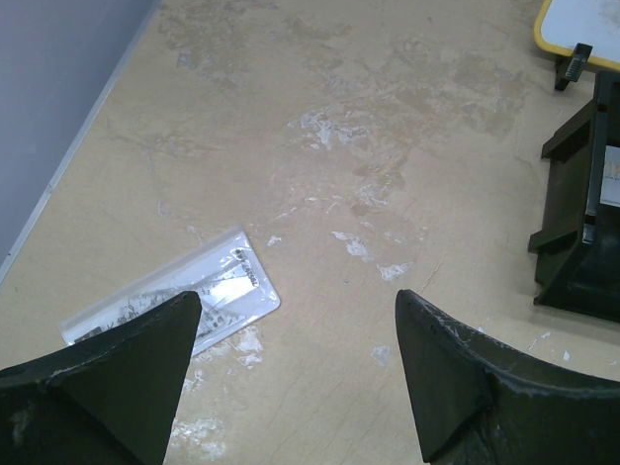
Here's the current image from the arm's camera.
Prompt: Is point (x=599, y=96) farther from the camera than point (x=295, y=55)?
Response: No

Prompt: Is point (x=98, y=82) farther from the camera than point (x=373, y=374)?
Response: Yes

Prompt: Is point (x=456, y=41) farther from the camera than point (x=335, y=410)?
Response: Yes

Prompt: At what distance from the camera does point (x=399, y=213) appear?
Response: Approximately 34.5 centimeters

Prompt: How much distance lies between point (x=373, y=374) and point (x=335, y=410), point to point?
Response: Approximately 4.1 centimeters

